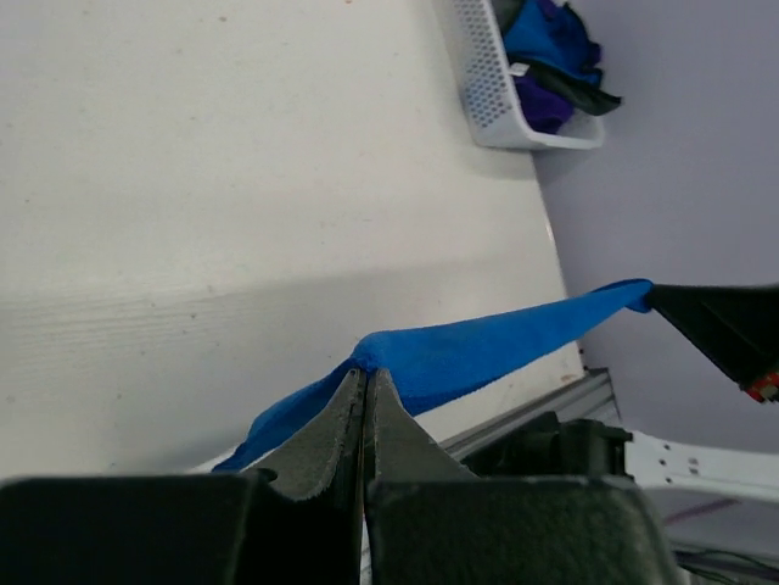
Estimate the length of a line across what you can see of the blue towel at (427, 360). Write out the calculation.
Actual size: about 2.9 cm
Endpoints: (418, 328), (441, 404)
Apparent size = sqrt((441 - 418)^2 + (404 - 328)^2) = 79 px
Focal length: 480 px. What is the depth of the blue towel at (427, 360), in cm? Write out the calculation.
Distance = focal length * actual size / apparent size = 480 * 2.9 / 79 = 17.6 cm
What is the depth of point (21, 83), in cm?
35.9
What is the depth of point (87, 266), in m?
0.362
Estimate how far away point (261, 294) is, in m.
0.450
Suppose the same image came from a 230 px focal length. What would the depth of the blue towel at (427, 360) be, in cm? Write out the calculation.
Distance = focal length * actual size / apparent size = 230 * 2.9 / 79 = 8.4 cm
